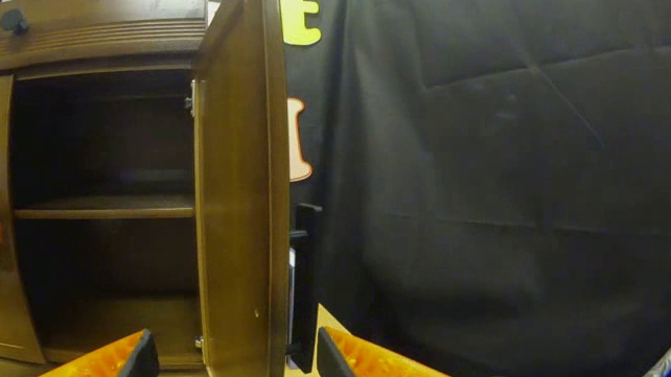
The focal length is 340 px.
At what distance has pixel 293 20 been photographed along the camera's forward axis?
1.199 m

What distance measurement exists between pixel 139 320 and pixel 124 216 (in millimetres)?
361

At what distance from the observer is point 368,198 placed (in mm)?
1047

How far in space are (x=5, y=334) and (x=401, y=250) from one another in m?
0.939

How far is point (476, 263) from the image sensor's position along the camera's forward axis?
0.730 metres

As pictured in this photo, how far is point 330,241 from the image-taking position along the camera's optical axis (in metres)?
1.249

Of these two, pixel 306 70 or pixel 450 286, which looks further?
pixel 306 70

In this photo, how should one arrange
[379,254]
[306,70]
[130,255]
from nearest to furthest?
[130,255] → [379,254] → [306,70]

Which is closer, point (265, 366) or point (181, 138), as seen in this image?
point (265, 366)

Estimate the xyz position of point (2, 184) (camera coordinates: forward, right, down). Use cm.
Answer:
(28.9, -44.3, -0.6)

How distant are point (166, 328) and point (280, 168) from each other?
59.3cm

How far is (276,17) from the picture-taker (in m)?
0.150

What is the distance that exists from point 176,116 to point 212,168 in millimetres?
527

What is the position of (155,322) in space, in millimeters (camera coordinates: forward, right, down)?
(573, -353, 324)

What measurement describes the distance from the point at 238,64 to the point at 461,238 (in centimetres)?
72.0

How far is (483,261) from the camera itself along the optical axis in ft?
2.351

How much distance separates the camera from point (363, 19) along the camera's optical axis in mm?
1132

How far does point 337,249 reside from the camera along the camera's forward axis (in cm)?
121.0

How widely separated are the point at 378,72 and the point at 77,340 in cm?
115.5

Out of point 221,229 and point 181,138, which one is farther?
point 181,138

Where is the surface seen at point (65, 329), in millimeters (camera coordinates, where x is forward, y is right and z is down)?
(448, -504, 332)

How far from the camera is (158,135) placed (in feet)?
2.361

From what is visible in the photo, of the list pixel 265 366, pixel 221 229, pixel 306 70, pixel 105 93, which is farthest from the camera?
pixel 306 70
